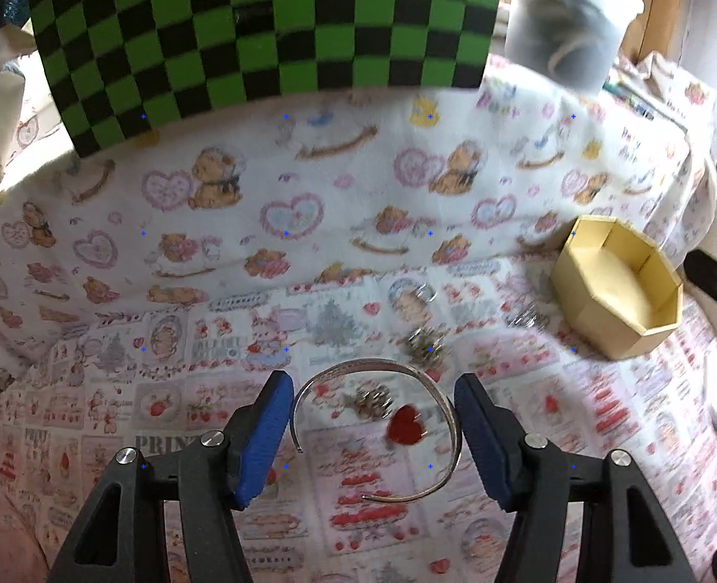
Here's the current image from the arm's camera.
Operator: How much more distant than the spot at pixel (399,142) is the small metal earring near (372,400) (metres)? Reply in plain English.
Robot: Approximately 0.030 meters.
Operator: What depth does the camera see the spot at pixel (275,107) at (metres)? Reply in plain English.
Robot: Roughly 0.118 meters from the viewpoint.
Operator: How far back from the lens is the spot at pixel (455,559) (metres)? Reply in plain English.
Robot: 0.115 meters from the camera.
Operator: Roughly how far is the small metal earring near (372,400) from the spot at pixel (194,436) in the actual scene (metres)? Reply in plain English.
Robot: Around 0.110 meters.
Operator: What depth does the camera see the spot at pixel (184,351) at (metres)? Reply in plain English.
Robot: The camera is 0.187 meters from the spot at pixel (184,351).
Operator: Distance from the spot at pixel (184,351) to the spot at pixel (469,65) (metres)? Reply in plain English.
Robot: The distance is about 0.226 meters.
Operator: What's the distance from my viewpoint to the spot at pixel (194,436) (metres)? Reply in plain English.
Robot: That's 0.152 meters.
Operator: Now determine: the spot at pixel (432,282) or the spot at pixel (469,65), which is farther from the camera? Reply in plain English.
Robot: The spot at pixel (432,282) lies farther out.
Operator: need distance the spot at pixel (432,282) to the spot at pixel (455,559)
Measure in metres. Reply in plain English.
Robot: About 0.184 meters apart.
